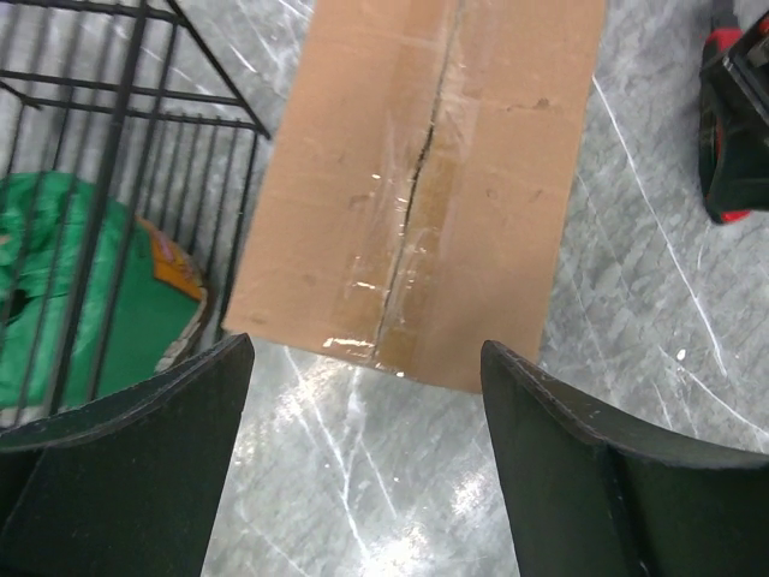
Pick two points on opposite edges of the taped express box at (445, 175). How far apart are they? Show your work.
True size: about 16.0 cm
Edge pixels: (277, 135), (567, 204)
Size in the image = sqrt((567 - 277)^2 + (204 - 135)^2) = 298 px
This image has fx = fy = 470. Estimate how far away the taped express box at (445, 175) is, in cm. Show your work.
Depth = focal length * true size / size in the image = 470 * 16.0 / 298 = 25.2 cm
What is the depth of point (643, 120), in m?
0.354
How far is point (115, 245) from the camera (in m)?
0.237
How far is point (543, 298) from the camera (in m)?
0.240
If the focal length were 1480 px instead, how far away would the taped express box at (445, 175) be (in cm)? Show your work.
Depth = focal length * true size / size in the image = 1480 * 16.0 / 298 = 79.5 cm
